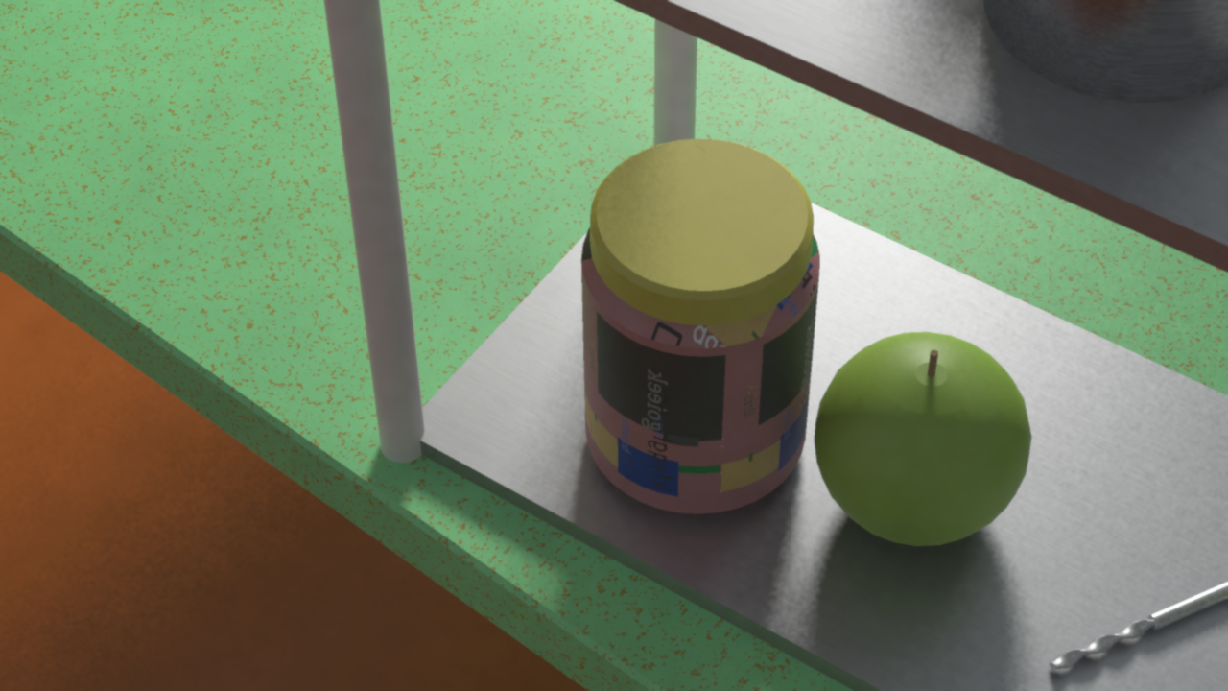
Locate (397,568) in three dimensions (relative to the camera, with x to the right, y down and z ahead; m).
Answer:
(-0.137, 0.141, 1.532)

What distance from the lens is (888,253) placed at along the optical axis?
86.7 centimetres

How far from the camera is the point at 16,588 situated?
1.524m

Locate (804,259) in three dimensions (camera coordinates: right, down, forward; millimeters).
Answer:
(57, -26, 725)

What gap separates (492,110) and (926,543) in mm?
268

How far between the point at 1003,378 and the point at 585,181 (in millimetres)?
210

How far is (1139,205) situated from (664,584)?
27.7 centimetres

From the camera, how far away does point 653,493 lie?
2.562 ft

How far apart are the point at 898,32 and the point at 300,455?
32.1 cm

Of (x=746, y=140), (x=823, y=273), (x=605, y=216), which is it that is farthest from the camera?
(x=746, y=140)

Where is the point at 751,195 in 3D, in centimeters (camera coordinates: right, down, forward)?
(4.2, -4.6, 73.6)

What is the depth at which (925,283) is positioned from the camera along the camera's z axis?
85.8 centimetres

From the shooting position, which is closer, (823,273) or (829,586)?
(829,586)

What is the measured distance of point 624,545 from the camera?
30.85 inches

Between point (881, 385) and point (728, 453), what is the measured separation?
53mm

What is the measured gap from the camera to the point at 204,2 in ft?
3.186

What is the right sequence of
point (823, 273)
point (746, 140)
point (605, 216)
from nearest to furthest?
point (605, 216) < point (823, 273) < point (746, 140)

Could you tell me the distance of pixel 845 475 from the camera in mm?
752

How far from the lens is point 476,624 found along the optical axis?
150.4 centimetres

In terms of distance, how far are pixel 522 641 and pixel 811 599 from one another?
0.100m

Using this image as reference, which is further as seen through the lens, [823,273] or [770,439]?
[823,273]

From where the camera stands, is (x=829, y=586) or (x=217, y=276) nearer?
(x=829, y=586)

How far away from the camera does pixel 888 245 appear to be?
34.26 inches
